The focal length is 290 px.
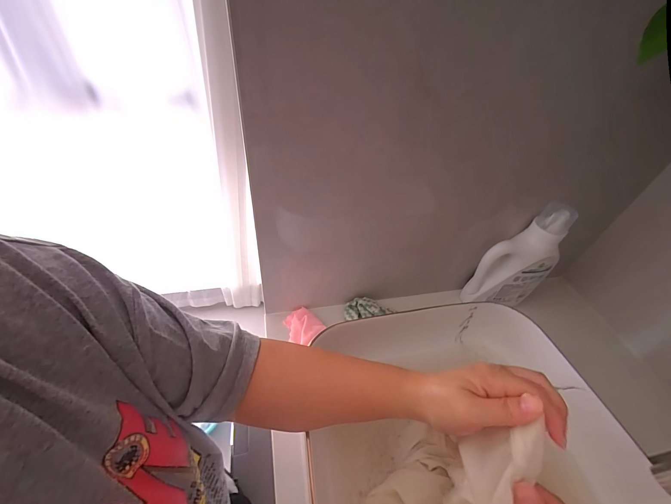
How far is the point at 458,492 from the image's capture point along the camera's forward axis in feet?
0.857

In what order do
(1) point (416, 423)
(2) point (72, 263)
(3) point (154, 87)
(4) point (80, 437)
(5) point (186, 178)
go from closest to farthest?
(4) point (80, 437) → (2) point (72, 263) → (1) point (416, 423) → (3) point (154, 87) → (5) point (186, 178)

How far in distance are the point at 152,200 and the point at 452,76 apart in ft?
4.786

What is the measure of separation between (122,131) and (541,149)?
1434mm

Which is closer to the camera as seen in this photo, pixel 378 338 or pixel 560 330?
pixel 378 338

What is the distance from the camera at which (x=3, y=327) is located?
17.1cm

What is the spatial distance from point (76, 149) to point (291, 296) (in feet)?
3.977

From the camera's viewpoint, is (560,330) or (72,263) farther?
(560,330)

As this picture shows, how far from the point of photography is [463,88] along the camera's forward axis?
1.136 feet

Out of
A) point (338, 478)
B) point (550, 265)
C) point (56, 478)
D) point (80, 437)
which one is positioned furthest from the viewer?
point (550, 265)

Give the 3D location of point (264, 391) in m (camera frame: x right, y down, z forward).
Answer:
(-0.075, 0.147, 0.310)

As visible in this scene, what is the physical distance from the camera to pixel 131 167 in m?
1.282

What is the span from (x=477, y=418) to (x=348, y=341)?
0.215 meters

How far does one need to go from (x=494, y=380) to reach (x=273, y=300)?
43.9 cm

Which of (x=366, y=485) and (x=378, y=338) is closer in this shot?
(x=366, y=485)

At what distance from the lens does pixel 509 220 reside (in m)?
0.534

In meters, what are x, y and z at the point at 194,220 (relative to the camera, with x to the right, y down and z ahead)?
(-0.708, -0.158, 1.472)

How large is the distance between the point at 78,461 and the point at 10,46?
1301 millimetres

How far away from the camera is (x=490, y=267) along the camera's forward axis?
1.872 ft

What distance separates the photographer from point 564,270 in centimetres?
72.7

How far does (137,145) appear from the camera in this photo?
1235 millimetres

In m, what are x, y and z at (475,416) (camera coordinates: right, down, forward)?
(0.120, 0.140, 0.251)

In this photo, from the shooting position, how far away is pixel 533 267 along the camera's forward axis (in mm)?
552
